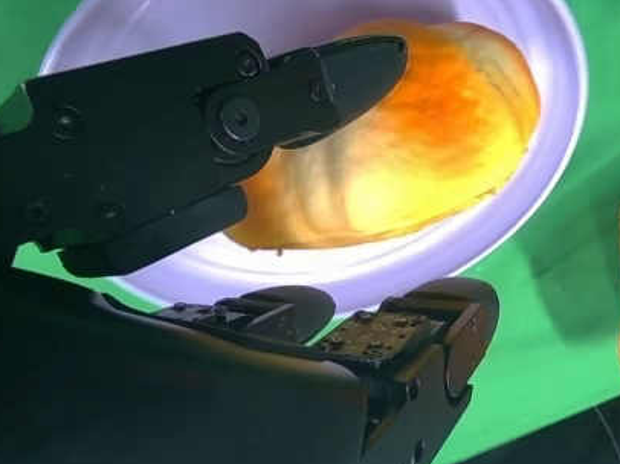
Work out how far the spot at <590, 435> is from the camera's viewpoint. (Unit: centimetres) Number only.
72.9

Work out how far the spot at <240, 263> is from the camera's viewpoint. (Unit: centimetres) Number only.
26.9

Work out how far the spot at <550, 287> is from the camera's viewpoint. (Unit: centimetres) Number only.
33.2

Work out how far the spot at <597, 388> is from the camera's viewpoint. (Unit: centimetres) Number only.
44.7

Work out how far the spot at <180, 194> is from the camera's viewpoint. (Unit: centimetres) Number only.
11.3

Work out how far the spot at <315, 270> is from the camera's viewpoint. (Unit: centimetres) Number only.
27.9

